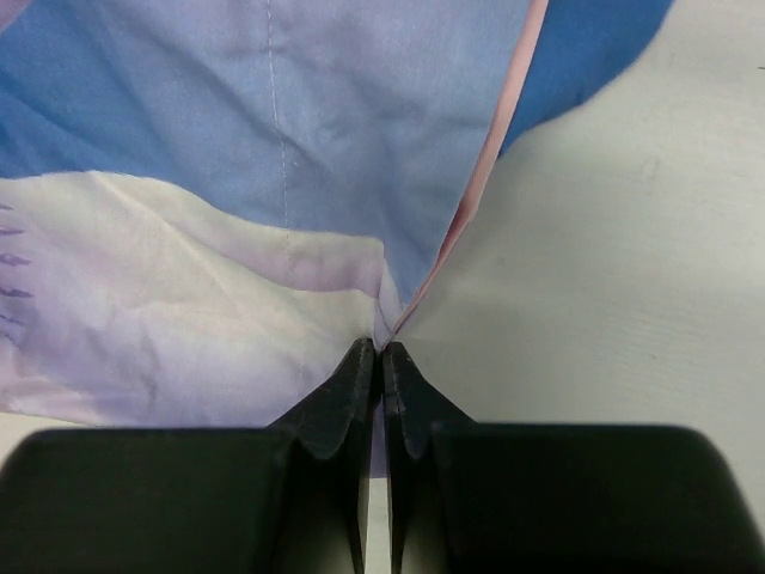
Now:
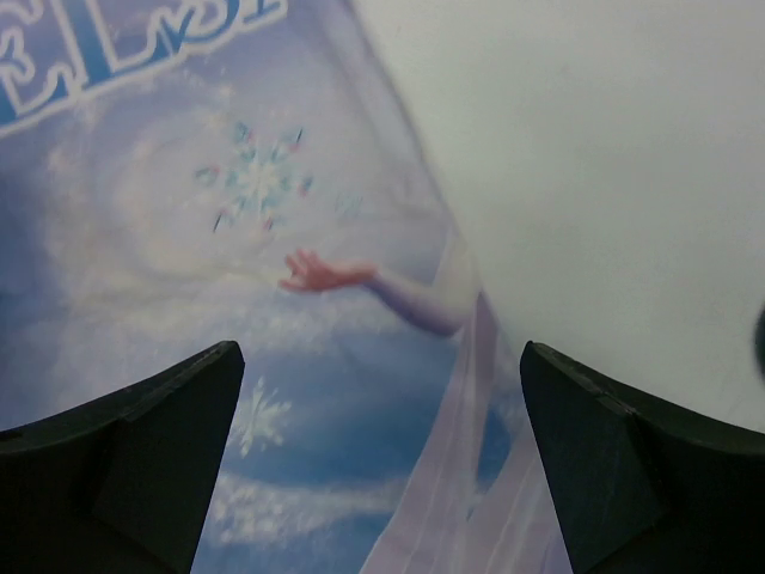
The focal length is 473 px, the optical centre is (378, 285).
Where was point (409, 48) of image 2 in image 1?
out of view
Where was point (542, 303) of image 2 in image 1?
out of view
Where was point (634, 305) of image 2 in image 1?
out of view
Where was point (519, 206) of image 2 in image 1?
out of view
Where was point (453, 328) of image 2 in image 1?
out of view
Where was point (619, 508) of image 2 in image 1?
on the gripper
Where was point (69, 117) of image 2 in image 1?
out of view
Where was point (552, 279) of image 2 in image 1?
out of view
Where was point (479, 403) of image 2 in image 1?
out of view
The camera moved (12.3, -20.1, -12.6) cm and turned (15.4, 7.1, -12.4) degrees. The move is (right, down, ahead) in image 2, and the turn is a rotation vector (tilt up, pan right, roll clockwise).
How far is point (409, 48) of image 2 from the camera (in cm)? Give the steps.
In image 1: out of view, so can't triangulate
Estimated depth ≈ 26.5 cm
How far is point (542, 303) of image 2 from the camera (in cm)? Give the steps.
In image 1: out of view, so can't triangulate
Estimated depth ≈ 26.6 cm
